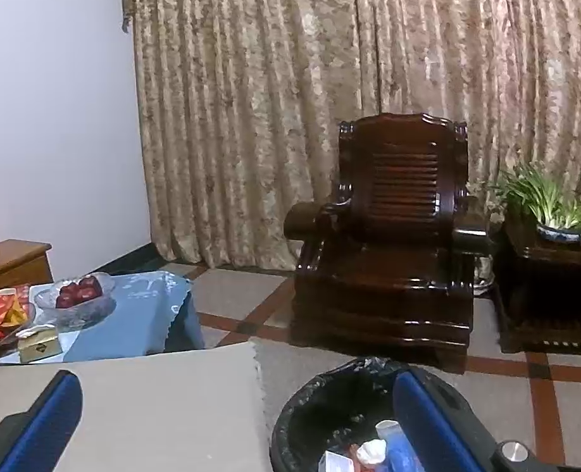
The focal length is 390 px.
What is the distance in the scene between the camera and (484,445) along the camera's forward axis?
0.079m

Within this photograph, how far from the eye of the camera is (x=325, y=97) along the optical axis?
220.6 cm

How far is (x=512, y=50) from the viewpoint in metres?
1.676

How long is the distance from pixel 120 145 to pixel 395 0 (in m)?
2.111

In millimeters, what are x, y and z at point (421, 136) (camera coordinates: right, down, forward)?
(702, -526, 1944)

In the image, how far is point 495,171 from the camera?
6.166 feet

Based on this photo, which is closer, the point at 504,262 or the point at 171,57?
the point at 504,262

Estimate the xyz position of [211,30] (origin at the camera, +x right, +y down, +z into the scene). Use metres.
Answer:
(-0.498, -1.417, 2.364)

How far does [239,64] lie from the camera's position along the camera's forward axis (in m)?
2.372

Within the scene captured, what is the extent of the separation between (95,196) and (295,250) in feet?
4.706

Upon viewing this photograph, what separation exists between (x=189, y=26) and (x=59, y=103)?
103.7cm

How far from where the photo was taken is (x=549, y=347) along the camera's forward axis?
59.40 inches

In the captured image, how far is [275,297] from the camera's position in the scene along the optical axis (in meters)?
2.277

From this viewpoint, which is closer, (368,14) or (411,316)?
(411,316)

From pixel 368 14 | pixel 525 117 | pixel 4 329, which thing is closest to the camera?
pixel 4 329

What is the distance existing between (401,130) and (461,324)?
106.8cm

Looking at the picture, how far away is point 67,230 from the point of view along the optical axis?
7.330 feet

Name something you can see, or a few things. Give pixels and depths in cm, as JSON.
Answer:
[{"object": "collected trash", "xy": [371, 462], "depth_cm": 58.4}, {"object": "black-lined bin", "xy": [304, 453], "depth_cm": 58.3}]
